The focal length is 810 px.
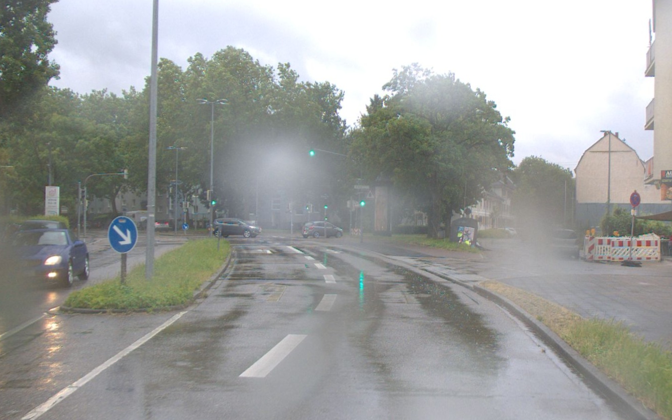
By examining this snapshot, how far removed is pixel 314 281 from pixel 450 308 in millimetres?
6159

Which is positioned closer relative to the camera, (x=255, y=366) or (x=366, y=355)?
(x=255, y=366)

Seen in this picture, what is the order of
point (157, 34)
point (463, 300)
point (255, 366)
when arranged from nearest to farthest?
point (255, 366) → point (463, 300) → point (157, 34)

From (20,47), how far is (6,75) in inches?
69.3

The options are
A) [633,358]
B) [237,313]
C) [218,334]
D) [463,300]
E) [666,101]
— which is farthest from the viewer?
[666,101]

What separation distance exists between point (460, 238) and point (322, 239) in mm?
18983

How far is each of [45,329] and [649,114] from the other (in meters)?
37.1

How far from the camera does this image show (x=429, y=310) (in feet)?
43.8

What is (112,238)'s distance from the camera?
13800 millimetres

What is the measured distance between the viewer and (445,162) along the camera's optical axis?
46.8m

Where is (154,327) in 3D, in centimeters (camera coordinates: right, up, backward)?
(-248, -154, -1127)

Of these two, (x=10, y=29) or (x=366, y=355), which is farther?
(x=10, y=29)

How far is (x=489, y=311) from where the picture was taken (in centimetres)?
1356

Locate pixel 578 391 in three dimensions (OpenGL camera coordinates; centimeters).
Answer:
(220, -157, -721)

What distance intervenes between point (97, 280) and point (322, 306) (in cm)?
412

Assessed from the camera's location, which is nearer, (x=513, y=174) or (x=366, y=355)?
(x=366, y=355)

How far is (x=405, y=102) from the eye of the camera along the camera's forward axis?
5067cm

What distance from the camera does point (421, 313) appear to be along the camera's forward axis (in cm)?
1327

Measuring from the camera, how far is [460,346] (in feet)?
32.2

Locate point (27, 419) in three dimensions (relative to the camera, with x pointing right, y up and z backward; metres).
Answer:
(-2.30, -1.49, -6.19)

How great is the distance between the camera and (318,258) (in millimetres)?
31184

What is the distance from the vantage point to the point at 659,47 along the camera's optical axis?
127 feet

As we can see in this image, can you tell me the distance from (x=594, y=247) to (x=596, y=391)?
30.2 meters
